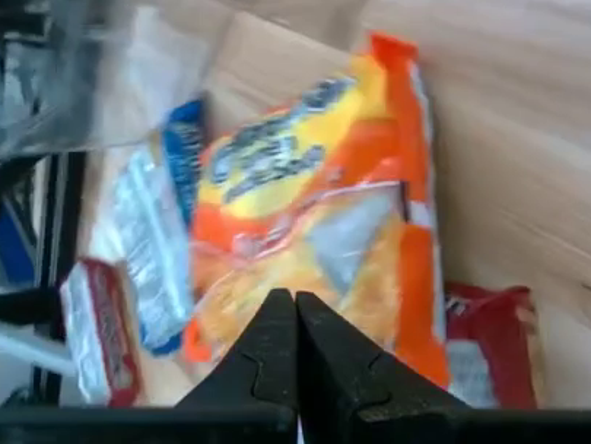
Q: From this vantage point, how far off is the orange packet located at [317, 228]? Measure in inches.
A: I'd estimate 6.2 in.
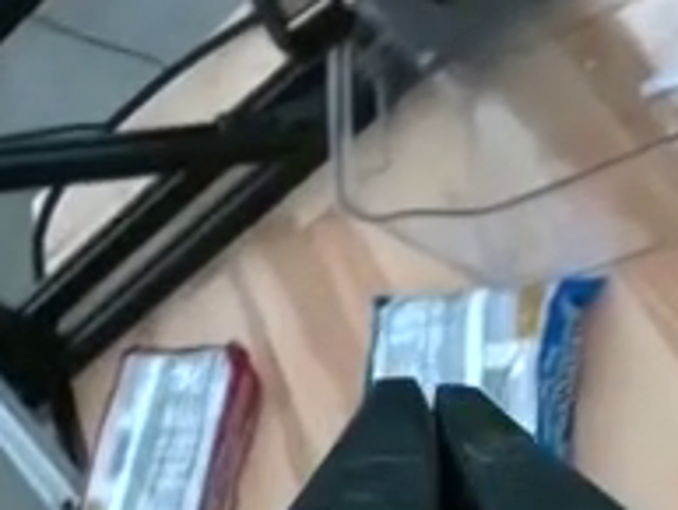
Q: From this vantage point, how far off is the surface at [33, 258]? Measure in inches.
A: I'd estimate 31.1 in.
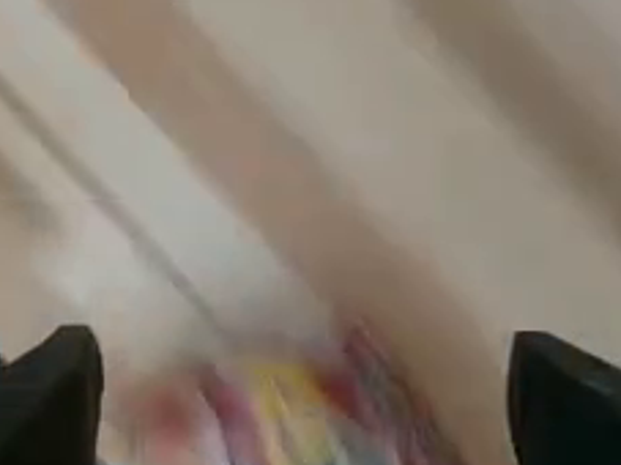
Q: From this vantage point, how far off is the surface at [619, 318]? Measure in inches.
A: I'd estimate 10.8 in.
